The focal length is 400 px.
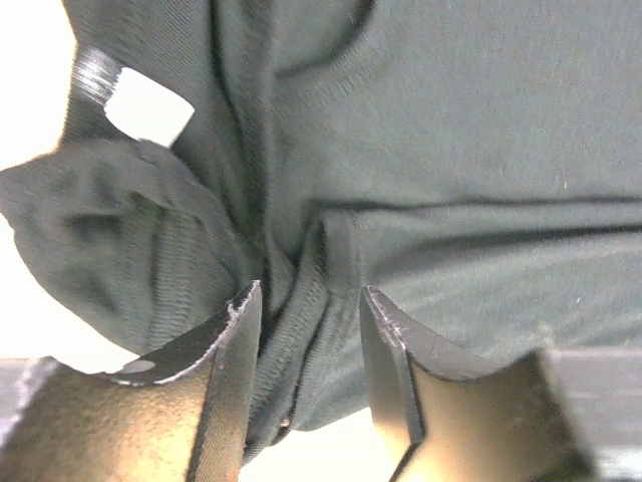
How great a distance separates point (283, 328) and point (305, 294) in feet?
0.06

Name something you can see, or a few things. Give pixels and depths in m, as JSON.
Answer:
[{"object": "dark fabric", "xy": [300, 331], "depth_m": 0.178}]

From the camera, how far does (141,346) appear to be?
158 millimetres

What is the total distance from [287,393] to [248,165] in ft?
0.35

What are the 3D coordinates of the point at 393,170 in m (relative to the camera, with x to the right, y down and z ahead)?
(0.032, -0.032, 0.175)

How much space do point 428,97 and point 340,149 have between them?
44 millimetres

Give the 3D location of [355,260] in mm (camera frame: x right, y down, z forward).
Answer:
(15, 8, 181)

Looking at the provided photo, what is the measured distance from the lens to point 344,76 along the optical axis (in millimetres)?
151

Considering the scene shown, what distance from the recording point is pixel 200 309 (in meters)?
0.16

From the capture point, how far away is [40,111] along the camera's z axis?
0.12m

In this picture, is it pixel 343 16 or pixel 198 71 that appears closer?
pixel 198 71

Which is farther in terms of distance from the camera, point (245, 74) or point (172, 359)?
point (245, 74)

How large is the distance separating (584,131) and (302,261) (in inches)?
6.28

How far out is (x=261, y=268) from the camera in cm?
16.1

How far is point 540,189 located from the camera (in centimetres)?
20.6

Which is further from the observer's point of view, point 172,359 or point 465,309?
point 465,309

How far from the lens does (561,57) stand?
17.7 centimetres

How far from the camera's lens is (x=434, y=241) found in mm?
199
